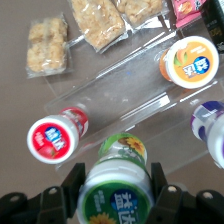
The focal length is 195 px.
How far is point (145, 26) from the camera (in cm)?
35.9
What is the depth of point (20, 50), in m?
0.376
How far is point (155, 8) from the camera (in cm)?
30.7
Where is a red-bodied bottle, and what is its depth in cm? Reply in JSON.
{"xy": [57, 135], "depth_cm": 22.1}
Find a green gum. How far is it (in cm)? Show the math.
Pixel: (117, 179)
Edge pixels: (86, 178), (150, 178)
Size in pixels = 150 - 86 = 64 px
True size ≈ 4.5 cm
Distance from the camera = focal length * true size / size in pixels = 195 * 4.5 / 64 = 13.7 cm
